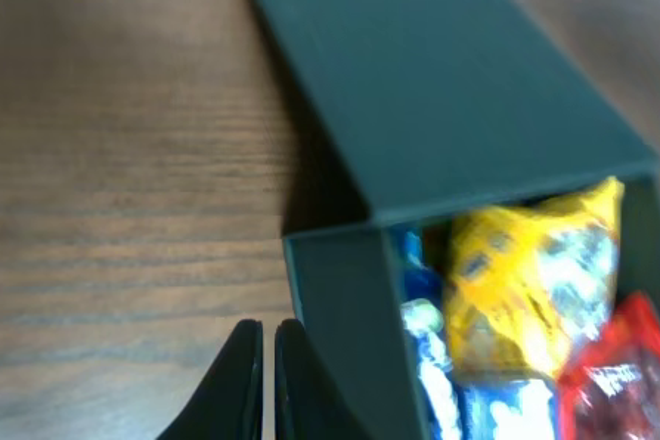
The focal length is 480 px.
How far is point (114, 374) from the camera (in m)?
0.205
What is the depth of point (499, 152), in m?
0.223
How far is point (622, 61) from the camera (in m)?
0.415
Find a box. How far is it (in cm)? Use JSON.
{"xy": [464, 121], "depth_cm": 22.7}
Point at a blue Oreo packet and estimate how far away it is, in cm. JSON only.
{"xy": [510, 405], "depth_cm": 20.3}
